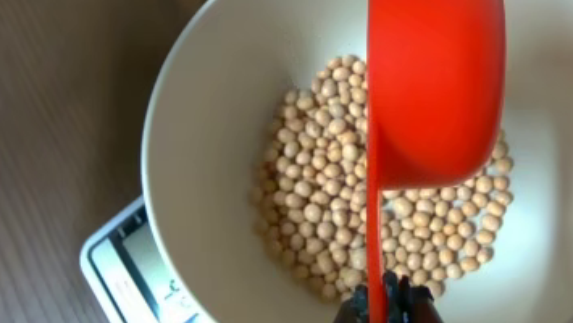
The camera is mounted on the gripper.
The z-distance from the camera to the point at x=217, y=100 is 21.4 cm.
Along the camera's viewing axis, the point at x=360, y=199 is 22.2 cm out.
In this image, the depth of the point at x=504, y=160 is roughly 21.9 cm.
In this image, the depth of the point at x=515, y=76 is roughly 20.7 cm.
